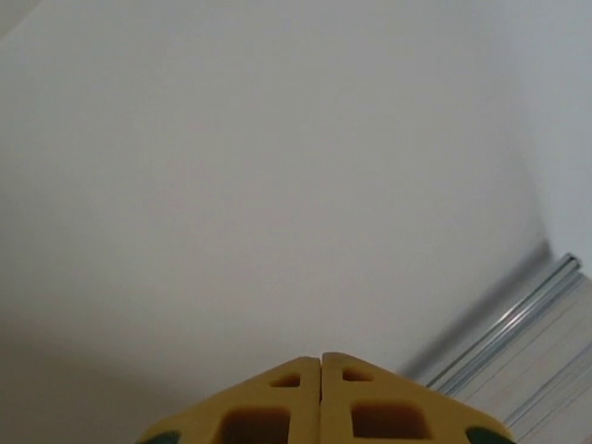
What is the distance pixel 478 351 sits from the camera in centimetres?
92.2

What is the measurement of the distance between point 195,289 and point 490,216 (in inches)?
20.48

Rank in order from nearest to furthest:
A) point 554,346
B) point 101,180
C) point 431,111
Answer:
point 101,180 → point 431,111 → point 554,346

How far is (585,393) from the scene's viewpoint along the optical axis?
808 millimetres

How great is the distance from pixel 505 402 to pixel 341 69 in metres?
0.71

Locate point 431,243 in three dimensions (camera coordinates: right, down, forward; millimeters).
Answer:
(233, 36, 788)

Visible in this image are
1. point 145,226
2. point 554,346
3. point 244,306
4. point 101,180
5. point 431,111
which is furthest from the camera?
point 554,346

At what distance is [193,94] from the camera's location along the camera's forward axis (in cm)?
48.5

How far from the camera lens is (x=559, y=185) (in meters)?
0.84

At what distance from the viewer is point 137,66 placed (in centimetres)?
44.8

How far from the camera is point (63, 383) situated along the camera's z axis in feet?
2.08

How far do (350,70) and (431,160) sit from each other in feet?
0.69

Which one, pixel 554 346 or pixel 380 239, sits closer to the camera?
pixel 380 239

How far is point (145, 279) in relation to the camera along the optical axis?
0.59m

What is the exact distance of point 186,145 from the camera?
51.4 cm

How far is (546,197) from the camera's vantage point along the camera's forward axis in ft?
2.78

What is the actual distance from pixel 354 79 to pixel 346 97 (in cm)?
2.3

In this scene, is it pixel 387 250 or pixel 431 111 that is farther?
pixel 387 250

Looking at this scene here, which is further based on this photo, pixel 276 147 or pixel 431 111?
pixel 431 111

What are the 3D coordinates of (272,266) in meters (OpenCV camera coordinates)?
(-0.033, 0.062, 0.667)

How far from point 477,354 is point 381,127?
561mm

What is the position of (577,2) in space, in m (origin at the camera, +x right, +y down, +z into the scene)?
(0.391, -0.305, 0.614)

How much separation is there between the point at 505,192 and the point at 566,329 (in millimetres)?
305
